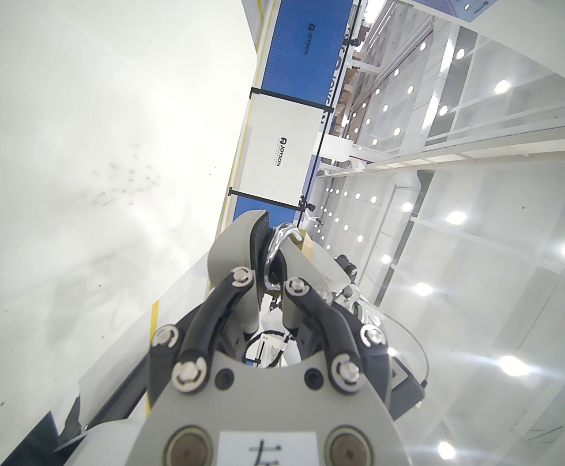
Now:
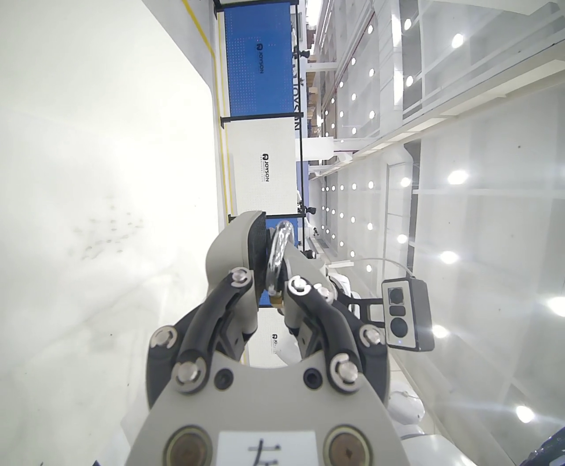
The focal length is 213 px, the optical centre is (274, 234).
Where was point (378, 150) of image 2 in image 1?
[392, 168]
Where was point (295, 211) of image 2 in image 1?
[296, 203]
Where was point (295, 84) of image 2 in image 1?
[334, 77]
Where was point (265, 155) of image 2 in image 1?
[283, 139]
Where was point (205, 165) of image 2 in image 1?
[230, 135]
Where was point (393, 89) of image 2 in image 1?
[425, 113]
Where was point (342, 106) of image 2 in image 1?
[371, 114]
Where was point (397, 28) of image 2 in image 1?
[449, 54]
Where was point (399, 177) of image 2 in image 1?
[402, 200]
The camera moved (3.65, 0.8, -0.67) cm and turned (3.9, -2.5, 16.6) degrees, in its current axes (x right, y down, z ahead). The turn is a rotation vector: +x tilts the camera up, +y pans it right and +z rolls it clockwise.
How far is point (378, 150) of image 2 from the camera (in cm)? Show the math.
Match in image 1: (392, 168)
Lens distortion: small
Corrected for the turn = (392, 168) rotated by (-3.9, 2.5, -16.6) degrees = (379, 150)
Parallax in x = 379 - 378 = 1 px, too small to triangulate
Estimated depth ≈ 947.2 cm
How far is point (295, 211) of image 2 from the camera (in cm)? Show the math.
Match in image 1: (296, 203)
Lens distortion: small
Corrected for the turn = (296, 203) rotated by (-3.9, 2.5, -16.6) degrees = (297, 211)
Parallax in x = 297 - 295 = 2 px, too small to triangulate
Estimated depth ≈ 326.9 cm
